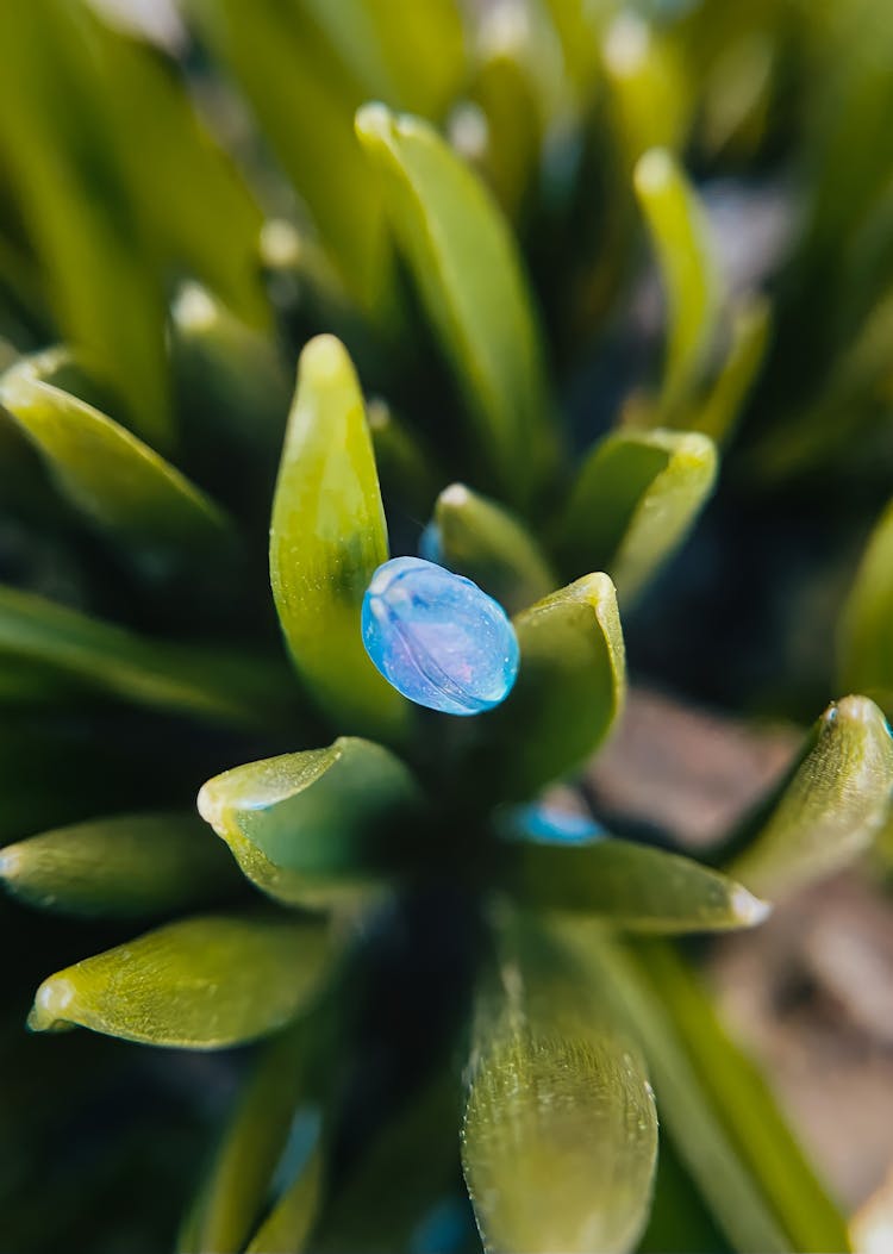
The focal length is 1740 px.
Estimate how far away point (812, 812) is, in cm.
7.8
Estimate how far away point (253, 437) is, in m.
0.096
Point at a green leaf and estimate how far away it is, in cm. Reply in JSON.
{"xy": [330, 542], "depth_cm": 7.5}
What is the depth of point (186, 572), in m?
0.097
